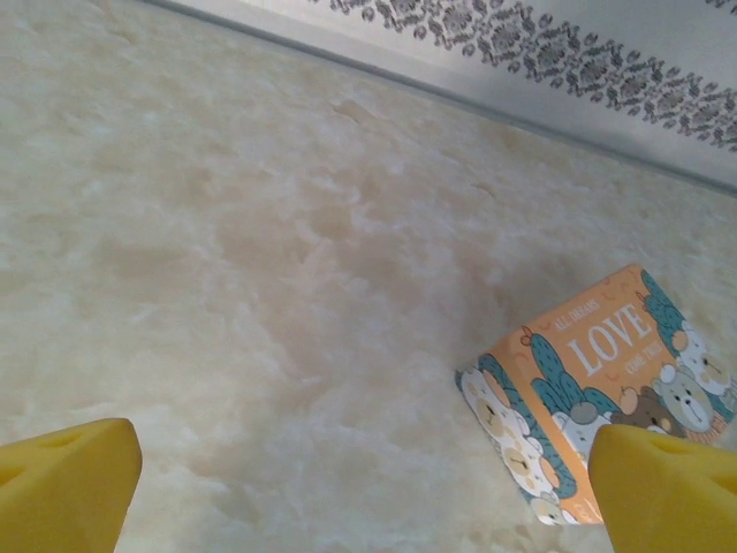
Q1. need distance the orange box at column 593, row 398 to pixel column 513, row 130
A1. 35.2 centimeters

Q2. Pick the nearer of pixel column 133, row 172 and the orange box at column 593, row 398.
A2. The orange box at column 593, row 398

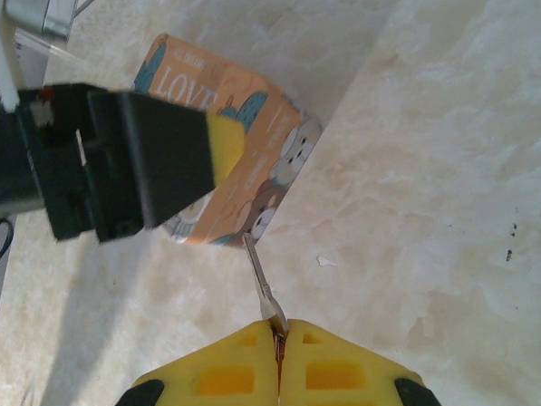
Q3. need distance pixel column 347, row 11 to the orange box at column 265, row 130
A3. 14.2 centimeters

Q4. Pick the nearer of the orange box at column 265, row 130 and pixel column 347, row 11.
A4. The orange box at column 265, row 130

